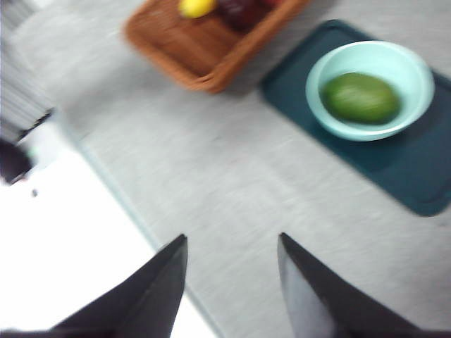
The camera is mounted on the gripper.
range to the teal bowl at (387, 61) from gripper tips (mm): 345
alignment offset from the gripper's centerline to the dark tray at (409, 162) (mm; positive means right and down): 202, 53
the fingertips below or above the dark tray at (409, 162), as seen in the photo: below
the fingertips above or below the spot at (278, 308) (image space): above
